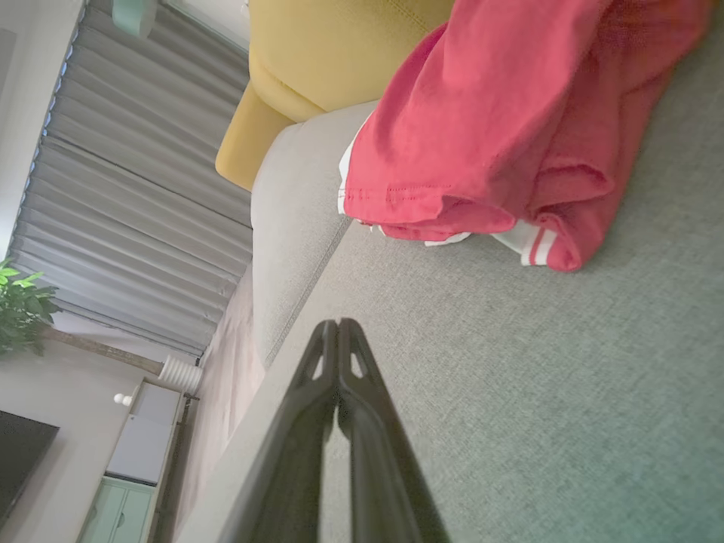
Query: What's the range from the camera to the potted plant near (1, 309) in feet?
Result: About 8.8 feet
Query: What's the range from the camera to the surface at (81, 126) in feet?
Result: About 10.0 feet
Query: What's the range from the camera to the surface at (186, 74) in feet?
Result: About 10.4 feet
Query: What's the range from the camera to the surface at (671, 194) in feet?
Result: About 0.5 feet
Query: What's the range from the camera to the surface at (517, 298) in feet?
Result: About 0.6 feet
